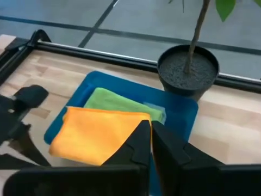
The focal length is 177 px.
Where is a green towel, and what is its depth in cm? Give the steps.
Position in the image: (119, 103)
Opposite edges: (89, 97), (164, 112)
Span in pixels = sqrt((164 - 89)**2 + (112 - 97)**2) = 76 px
True span ~ 16.0 cm
Depth = focal length * true span / span in pixels = 177 * 16.0 / 76 = 37.3 cm
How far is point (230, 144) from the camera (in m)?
0.355
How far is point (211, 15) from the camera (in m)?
2.025
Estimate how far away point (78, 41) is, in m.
2.016
